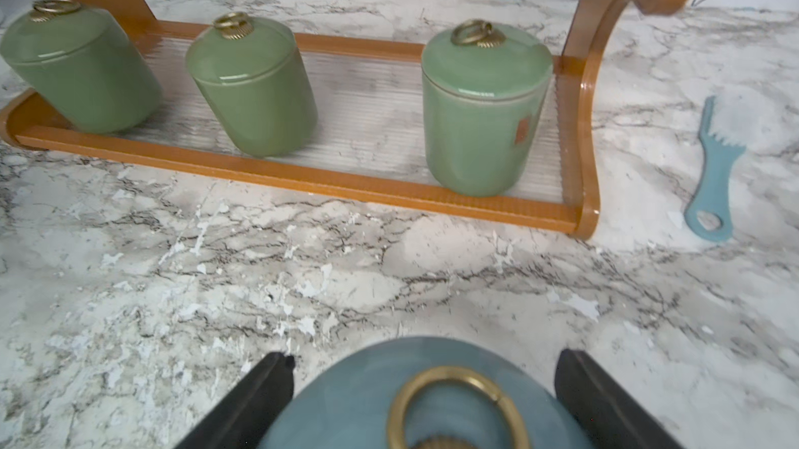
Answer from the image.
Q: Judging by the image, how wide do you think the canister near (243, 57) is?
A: It measures about 71 mm.
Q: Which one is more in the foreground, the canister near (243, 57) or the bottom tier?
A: The canister, I think.
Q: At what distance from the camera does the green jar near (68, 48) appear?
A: 245 mm from the camera.
